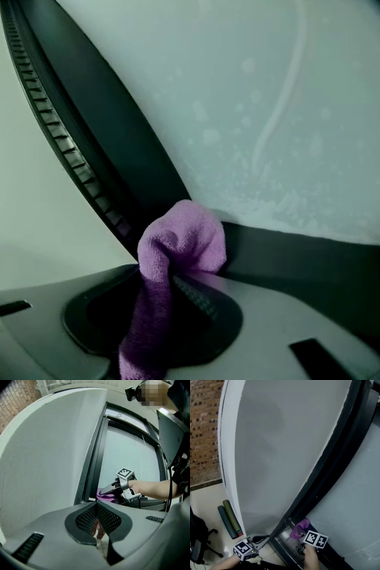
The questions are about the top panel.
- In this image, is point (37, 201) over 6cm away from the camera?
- yes
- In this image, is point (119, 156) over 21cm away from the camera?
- no
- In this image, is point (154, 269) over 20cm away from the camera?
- no
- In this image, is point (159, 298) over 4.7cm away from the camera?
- yes
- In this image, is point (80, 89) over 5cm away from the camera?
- yes
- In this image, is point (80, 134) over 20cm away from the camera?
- no
